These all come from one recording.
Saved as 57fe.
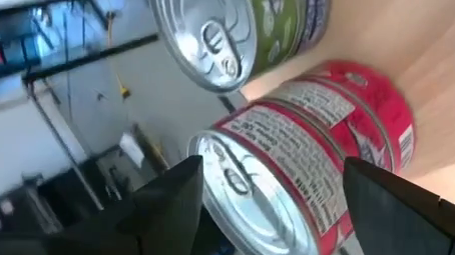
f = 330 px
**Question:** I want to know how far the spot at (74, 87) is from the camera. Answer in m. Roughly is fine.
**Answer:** 3.9 m

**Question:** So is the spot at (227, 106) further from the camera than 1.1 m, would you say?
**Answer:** Yes

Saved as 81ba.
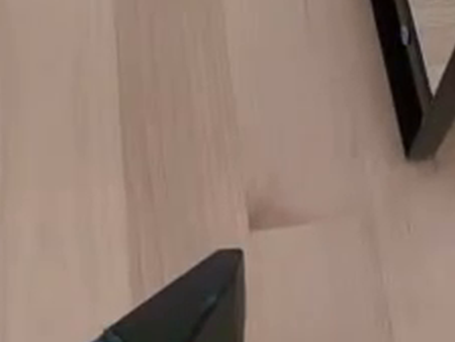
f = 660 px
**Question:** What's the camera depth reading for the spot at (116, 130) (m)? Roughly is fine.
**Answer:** 0.3 m

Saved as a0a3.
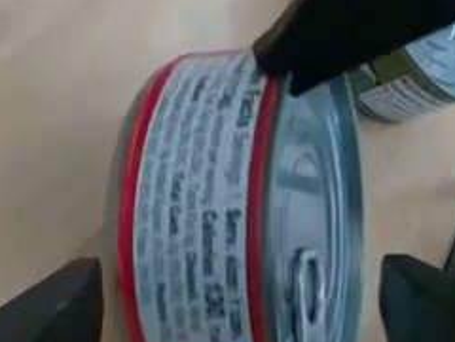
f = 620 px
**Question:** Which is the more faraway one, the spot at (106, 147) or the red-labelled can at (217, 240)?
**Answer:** The spot at (106, 147)

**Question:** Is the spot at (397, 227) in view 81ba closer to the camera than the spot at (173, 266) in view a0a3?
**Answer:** No

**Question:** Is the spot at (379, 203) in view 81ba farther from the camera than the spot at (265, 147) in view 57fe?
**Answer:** Yes

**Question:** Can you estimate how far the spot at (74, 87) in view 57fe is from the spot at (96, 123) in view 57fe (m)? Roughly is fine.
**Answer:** 0.5 m

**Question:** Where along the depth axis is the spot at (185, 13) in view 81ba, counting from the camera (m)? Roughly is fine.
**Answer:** 0.3 m

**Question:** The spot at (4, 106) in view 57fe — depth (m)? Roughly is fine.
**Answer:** 4.0 m

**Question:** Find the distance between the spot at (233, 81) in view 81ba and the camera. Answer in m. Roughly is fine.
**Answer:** 0.3 m

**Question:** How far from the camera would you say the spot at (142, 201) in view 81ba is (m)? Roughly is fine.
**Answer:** 0.3 m

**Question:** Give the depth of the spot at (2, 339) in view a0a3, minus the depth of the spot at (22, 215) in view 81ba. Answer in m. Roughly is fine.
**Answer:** -0.2 m

